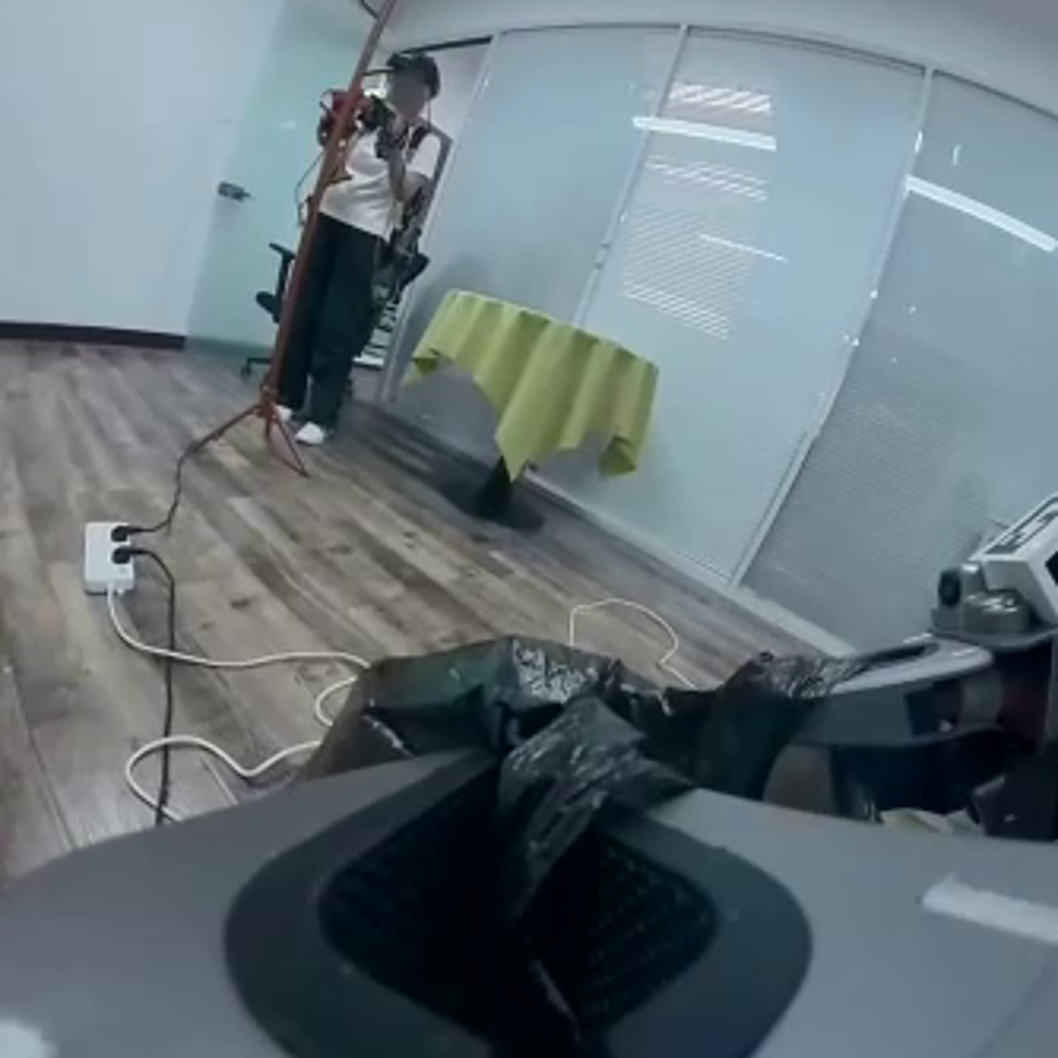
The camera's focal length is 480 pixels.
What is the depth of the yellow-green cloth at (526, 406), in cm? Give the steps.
Physical size: about 45.9 cm
Edge pixels: (504, 464), (561, 320)
Apparent size = sqrt((561 - 504)^2 + (464 - 320)^2) = 155 px
Depth = focal length * physical size / apparent size = 480 * 45.9 / 155 = 142.1 cm
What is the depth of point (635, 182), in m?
1.868
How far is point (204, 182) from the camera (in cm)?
216.2
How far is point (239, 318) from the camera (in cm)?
272.2
